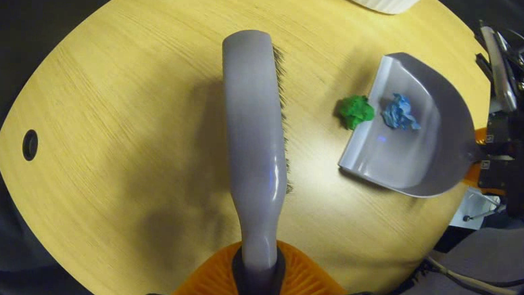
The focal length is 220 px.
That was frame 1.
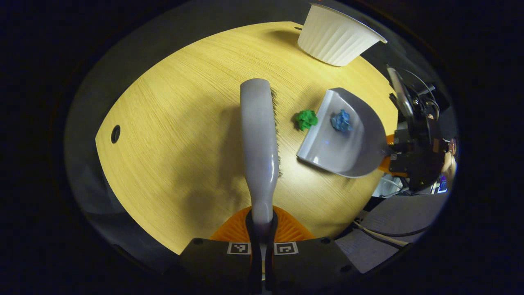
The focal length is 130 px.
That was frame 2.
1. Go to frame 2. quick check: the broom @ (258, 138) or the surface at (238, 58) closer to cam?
the broom @ (258, 138)
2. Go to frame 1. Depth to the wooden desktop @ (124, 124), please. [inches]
around 8.6 inches
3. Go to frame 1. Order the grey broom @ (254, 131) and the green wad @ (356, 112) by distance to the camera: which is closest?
the grey broom
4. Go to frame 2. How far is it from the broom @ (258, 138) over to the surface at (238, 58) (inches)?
around 10.0 inches
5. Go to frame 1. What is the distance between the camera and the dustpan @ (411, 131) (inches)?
around 9.4 inches
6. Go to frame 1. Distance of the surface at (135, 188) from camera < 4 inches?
nope
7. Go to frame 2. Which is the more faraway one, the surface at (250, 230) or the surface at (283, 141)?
the surface at (283, 141)
